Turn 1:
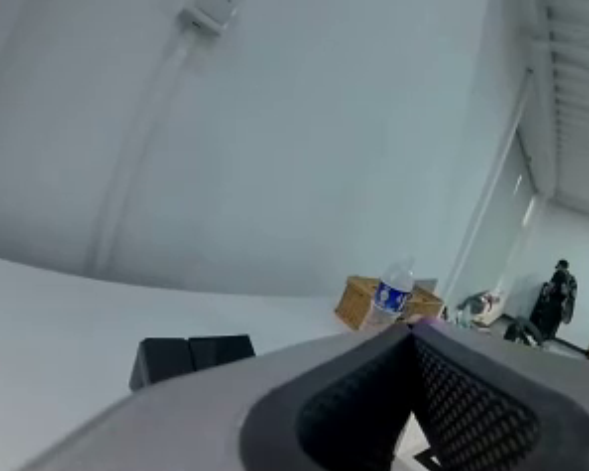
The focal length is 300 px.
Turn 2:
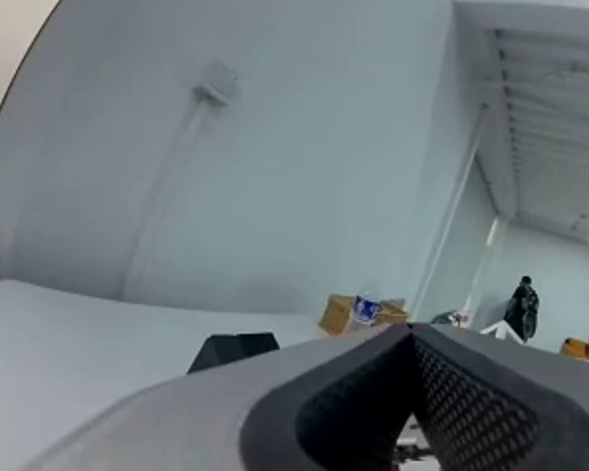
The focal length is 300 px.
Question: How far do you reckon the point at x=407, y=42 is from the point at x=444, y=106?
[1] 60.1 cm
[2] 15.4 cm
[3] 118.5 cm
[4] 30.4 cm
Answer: 1

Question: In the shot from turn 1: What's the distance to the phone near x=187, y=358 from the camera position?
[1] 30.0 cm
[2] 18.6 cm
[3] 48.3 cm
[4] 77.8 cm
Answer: 1

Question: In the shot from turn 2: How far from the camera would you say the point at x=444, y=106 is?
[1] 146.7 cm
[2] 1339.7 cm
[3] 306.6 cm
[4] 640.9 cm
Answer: 1

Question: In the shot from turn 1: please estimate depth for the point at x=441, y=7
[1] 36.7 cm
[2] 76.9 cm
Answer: 2

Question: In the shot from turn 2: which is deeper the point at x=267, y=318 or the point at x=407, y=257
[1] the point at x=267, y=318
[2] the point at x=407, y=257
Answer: 2

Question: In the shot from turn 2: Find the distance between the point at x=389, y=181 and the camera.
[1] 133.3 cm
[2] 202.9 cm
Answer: 1

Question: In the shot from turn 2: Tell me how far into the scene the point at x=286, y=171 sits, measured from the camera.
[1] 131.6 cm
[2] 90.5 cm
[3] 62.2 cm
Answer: 2

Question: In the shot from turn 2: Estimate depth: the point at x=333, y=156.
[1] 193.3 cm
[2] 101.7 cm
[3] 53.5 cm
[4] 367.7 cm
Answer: 2

